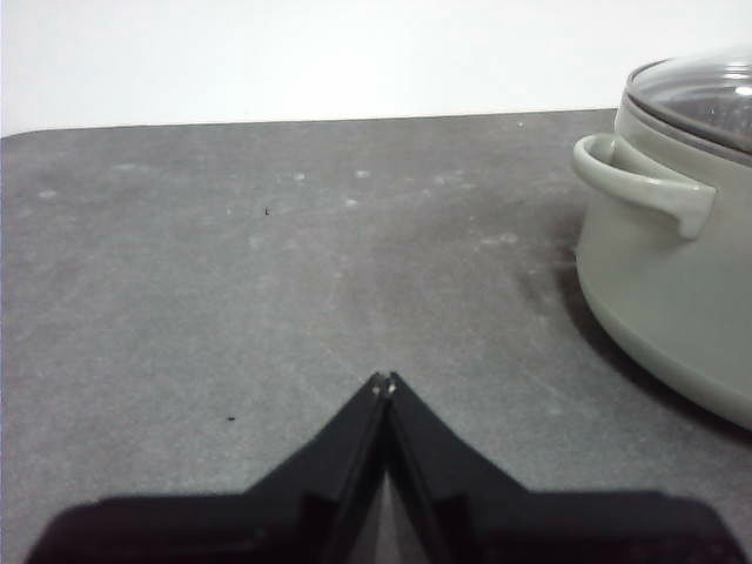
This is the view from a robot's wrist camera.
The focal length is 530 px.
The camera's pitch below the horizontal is 33 degrees.
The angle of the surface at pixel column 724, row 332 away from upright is 0 degrees.
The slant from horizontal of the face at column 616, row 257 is 86 degrees.
